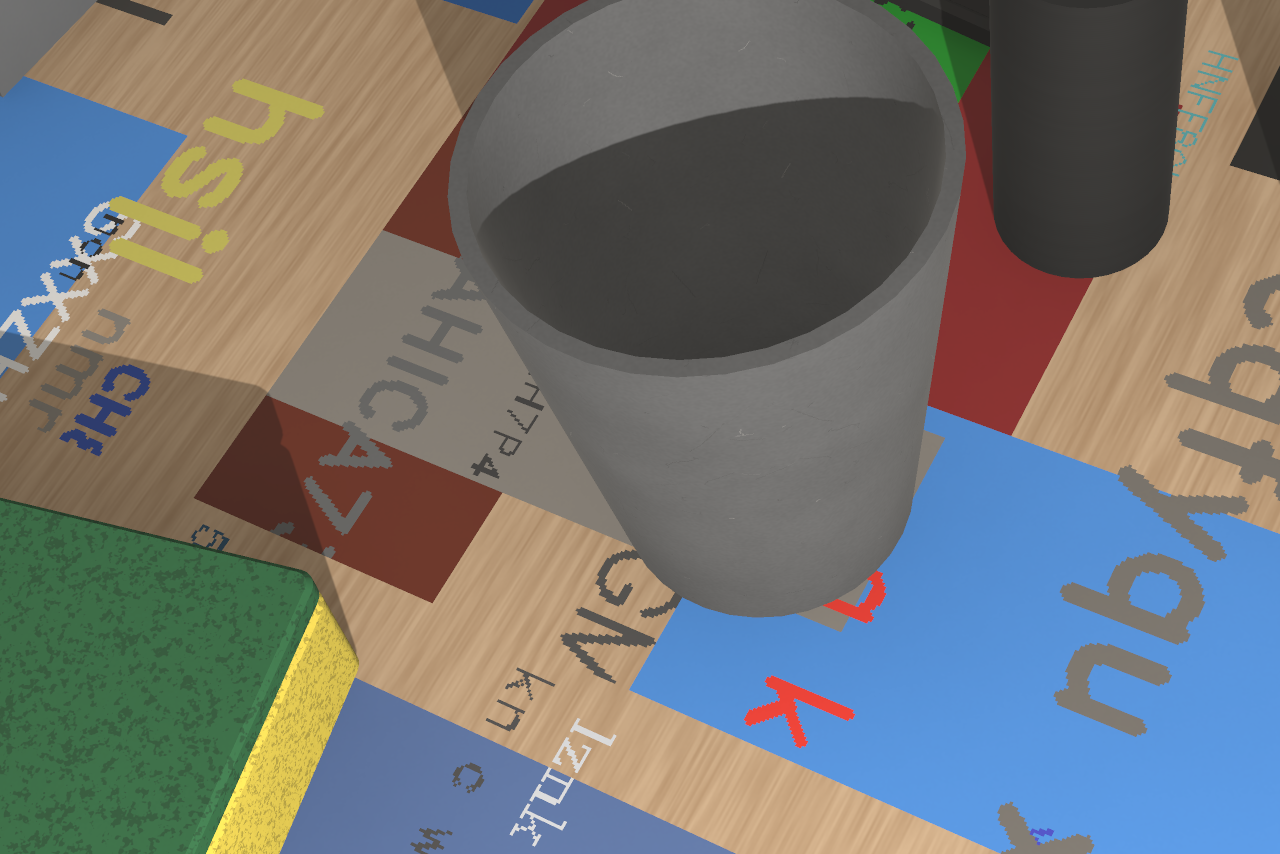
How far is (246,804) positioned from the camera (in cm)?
37.5

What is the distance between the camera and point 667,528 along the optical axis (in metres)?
0.375

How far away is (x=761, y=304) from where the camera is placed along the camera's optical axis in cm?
41.6

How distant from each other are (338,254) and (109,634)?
114 millimetres

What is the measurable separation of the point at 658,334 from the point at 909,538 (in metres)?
0.061

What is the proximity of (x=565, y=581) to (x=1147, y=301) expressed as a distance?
12.7 centimetres

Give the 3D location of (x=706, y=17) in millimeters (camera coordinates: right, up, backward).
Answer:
(11, 68, -362)

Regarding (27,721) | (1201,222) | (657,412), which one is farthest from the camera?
(1201,222)

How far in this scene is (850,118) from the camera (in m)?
0.368

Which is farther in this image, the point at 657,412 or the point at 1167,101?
the point at 1167,101

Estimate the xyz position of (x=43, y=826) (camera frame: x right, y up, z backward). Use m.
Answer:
(-0.100, -0.067, -0.366)

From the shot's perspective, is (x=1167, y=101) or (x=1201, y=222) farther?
(x=1201, y=222)

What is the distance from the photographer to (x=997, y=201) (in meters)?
0.436

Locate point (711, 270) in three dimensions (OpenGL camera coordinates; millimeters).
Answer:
(13, 29, -408)

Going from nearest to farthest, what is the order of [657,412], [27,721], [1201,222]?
[657,412] → [27,721] → [1201,222]

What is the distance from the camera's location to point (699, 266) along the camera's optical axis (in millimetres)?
407

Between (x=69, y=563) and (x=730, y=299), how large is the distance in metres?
0.131

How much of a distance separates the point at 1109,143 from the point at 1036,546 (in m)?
0.075

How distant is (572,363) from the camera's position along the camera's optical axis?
1.062 feet

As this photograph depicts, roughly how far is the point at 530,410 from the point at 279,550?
0.186 feet

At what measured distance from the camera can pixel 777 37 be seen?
363 millimetres

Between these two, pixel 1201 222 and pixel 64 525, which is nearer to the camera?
pixel 64 525

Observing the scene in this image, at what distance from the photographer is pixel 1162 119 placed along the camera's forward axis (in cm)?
40.3
